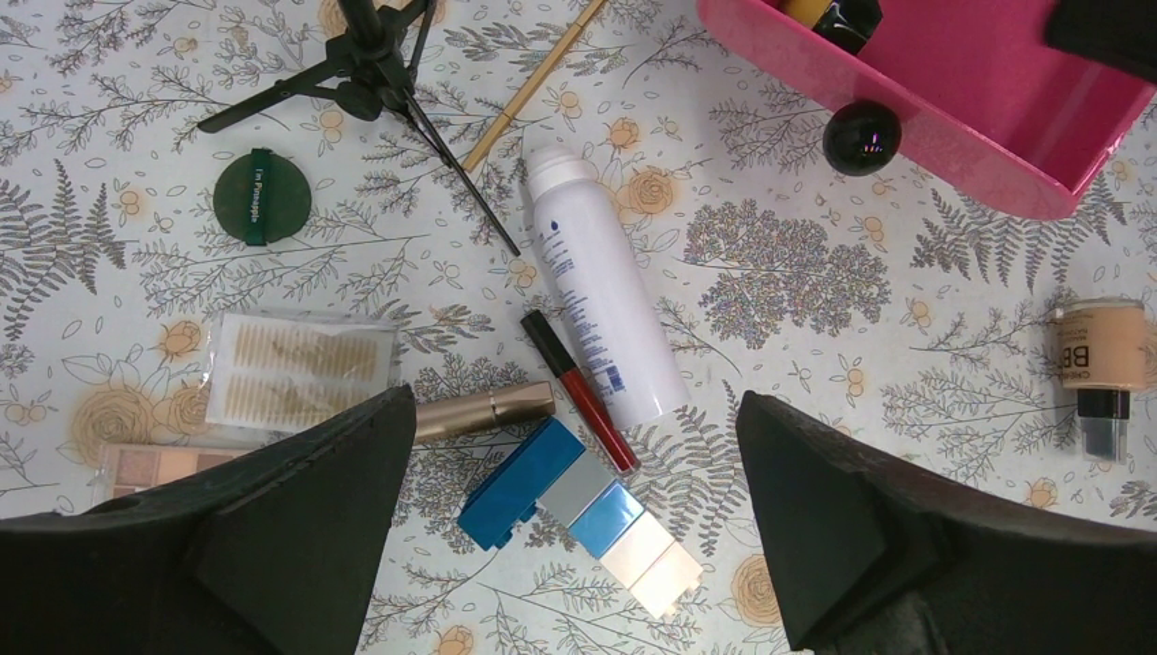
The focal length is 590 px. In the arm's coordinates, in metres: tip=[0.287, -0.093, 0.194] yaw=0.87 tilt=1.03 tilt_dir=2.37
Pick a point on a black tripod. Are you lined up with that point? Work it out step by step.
Black tripod: pixel (363, 53)
Going straight down, the gripper lands at: (544, 414)
Gap right in the image: about -0.087 m
Gap up in the image: about 0.163 m
Image right, in the arm's axes = (cos(yaw), sin(yaw)) = (cos(0.87), sin(0.87)) = (0.645, 0.764)
Image up, in the arm's axes = (-sin(yaw), cos(yaw)) = (-0.764, 0.645)
Move = gap right * image right + gap up * image up = -0.087 * (0.645, 0.764) + 0.163 * (-0.764, 0.645) = (-0.181, 0.039) m
New position = tip + move = (0.287, -0.093) + (-0.181, 0.039) = (0.106, -0.054) m
Length of the move = sqrt((-0.181)^2 + 0.039^2) = 0.185 m
Lined up (within 0.02 m)? 0.185 >= 0.02, so no
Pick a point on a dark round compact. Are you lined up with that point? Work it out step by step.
Dark round compact: pixel (861, 133)
Going straight down, the gripper lands at: (544, 414)
Gap right in the image: about 0.125 m
Gap up in the image: about 0.113 m
Image right, in the arm's axes = (cos(yaw), sin(yaw)) = (cos(0.87), sin(0.87)) = (0.645, 0.764)
Image up, in the arm's axes = (-sin(yaw), cos(yaw)) = (-0.764, 0.645)
Move = gap right * image right + gap up * image up = 0.125 * (0.645, 0.764) + 0.113 * (-0.764, 0.645) = (-0.006, 0.168) m
New position = tip + move = (0.287, -0.093) + (-0.006, 0.168) = (0.281, 0.075) m
Length of the move = sqrt((-0.006)^2 + 0.168^2) = 0.168 m
Lined up (within 0.02 m)? 0.168 >= 0.02, so no
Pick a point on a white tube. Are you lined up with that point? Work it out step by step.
White tube: pixel (584, 246)
Going straight down, the gripper lands at: (544, 414)
Gap right in the image: about 0.019 m
Gap up in the image: about 0.086 m
Image right, in the arm's axes = (cos(yaw), sin(yaw)) = (cos(0.87), sin(0.87)) = (0.645, 0.764)
Image up, in the arm's axes = (-sin(yaw), cos(yaw)) = (-0.764, 0.645)
Move = gap right * image right + gap up * image up = 0.019 * (0.645, 0.764) + 0.086 * (-0.764, 0.645) = (-0.053, 0.070) m
New position = tip + move = (0.287, -0.093) + (-0.053, 0.070) = (0.234, -0.023) m
Length of the move = sqrt((-0.053)^2 + 0.070^2) = 0.088 m
Lined up (within 0.02 m)? 0.088 >= 0.02, so no
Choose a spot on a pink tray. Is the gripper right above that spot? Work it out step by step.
Pink tray: pixel (1018, 112)
Going straight down, the gripper lands at: (544, 414)
Gap right in the image: about 0.205 m
Gap up in the image: about 0.132 m
Image right, in the arm's axes = (cos(yaw), sin(yaw)) = (cos(0.87), sin(0.87)) = (0.645, 0.764)
Image up, in the arm's axes = (-sin(yaw), cos(yaw)) = (-0.764, 0.645)
Move = gap right * image right + gap up * image up = 0.205 * (0.645, 0.764) + 0.132 * (-0.764, 0.645) = (0.031, 0.242) m
New position = tip + move = (0.287, -0.093) + (0.031, 0.242) = (0.318, 0.149) m
Length of the move = sqrt(0.031^2 + 0.242^2) = 0.244 m
Lined up (within 0.02 m)? 0.244 >= 0.02, so no
